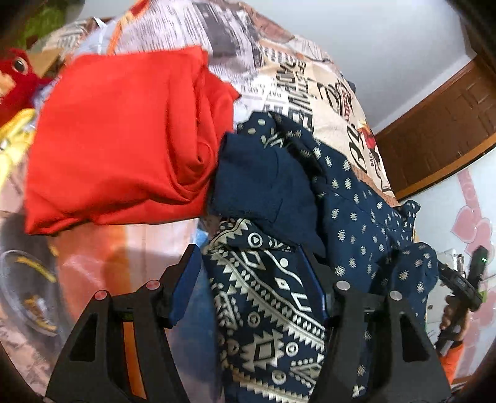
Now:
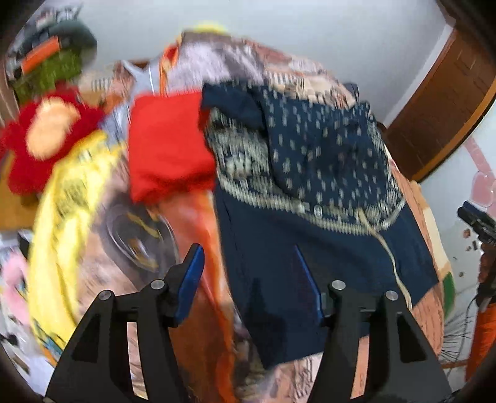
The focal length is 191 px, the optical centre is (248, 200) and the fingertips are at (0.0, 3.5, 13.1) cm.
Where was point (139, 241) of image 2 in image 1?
[39, 298]
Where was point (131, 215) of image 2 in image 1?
[25, 257]
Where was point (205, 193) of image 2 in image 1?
[122, 227]
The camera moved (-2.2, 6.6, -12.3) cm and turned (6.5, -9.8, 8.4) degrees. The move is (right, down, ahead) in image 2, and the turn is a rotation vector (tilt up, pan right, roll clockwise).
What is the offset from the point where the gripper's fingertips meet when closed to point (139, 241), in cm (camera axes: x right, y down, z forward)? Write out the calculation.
Same point in image 1: (39, 298)
Lens distortion: too large to triangulate
Depth ≈ 20.3 cm
Right of the camera ≈ -13.4 cm
Down from the camera ≈ 5.1 cm
Offset = (right, down, depth) - fingertips = (-13.4, 5.1, 20.3) - (0.0, 3.5, 13.1) = (-13.4, 1.6, 7.2) cm
Between the fingers? no
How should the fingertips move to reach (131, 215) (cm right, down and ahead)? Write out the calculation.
Same point in image 1: (25, 257)
Lens distortion: too large to triangulate
Depth ≈ 21.3 cm
Right of the camera ≈ -15.1 cm
Down from the camera ≈ 2.0 cm
Offset = (right, down, depth) - fingertips = (-15.1, 2.0, 21.3) - (0.0, 3.5, 13.1) = (-15.1, -1.5, 8.2) cm
Between the fingers? no
